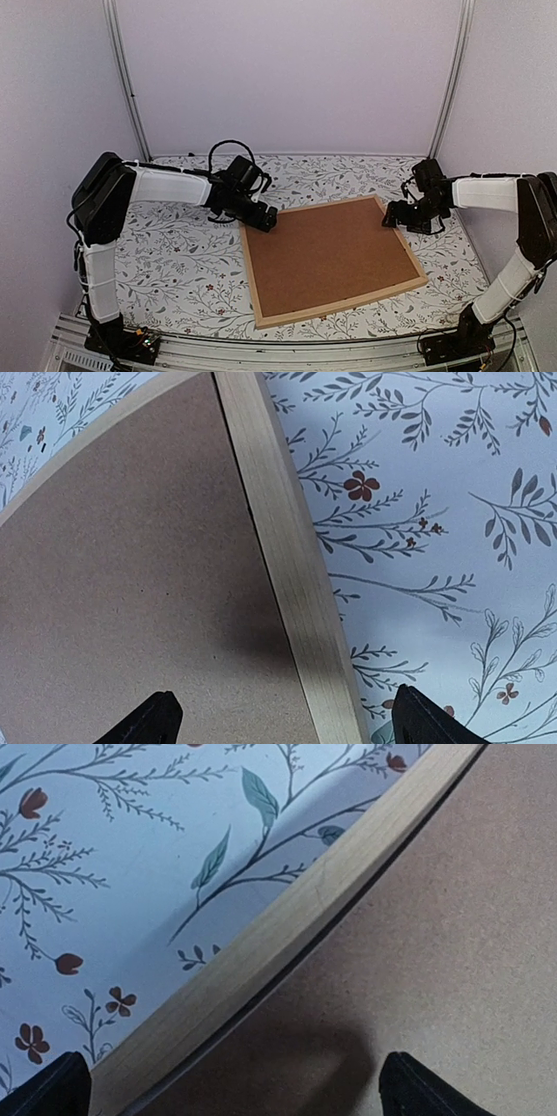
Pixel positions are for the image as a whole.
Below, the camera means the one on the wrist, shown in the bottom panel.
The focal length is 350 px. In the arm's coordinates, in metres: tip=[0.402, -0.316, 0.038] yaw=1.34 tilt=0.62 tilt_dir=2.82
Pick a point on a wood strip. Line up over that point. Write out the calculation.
Wood strip: pixel (321, 892)
Spot straight below the gripper: (233, 1065)
Offset right in the picture ~ 0.029 m
Offset up in the picture ~ 0.056 m
Picture right, in the arm's axes = (cos(yaw), sin(yaw)) = (cos(1.34), sin(1.34)) = (0.229, 0.973)
Picture up, in the arm's axes = (-sin(yaw), cos(yaw)) = (-0.973, 0.229)
Move = offset right * picture right + offset up * picture up = 0.029 * (0.229, 0.973) + 0.056 * (-0.973, 0.229) = (-0.048, 0.041) m
Goal = tip + move = (0.402, -0.316) + (-0.048, 0.041) = (0.354, -0.275) m
Distance to move = sqrt((-0.048)**2 + 0.041**2) = 0.063 m
Lined up before moving (within 0.02 m)? 0.063 >= 0.02, so no
